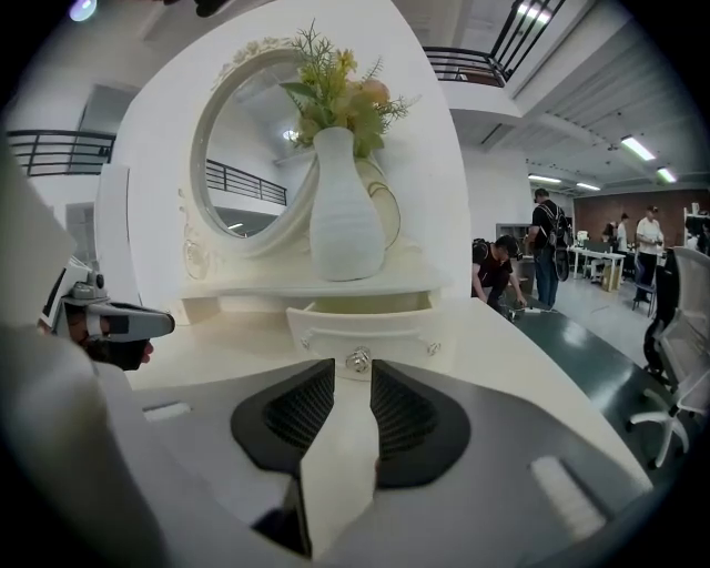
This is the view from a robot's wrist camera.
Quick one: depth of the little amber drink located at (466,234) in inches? I can't tell, because I don't see any little amber drink.
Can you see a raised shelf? yes
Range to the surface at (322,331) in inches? Its depth is about 7.1 inches.
